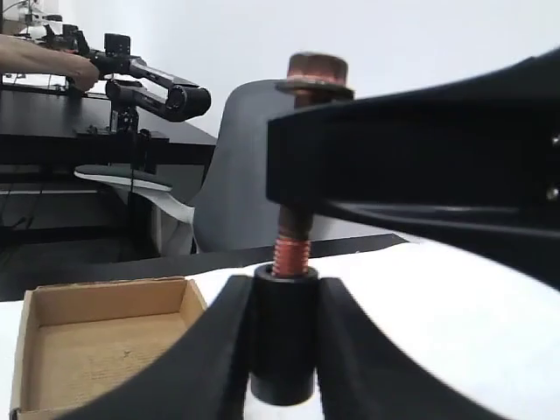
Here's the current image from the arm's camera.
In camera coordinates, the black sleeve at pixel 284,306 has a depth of 0.105 metres.
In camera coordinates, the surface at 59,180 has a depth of 2.556 metres.
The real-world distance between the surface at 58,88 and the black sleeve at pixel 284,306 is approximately 2.134 metres.
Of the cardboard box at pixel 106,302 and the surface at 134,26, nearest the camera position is the cardboard box at pixel 106,302.
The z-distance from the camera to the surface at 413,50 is 0.819 metres.
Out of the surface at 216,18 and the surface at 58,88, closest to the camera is the surface at 216,18.
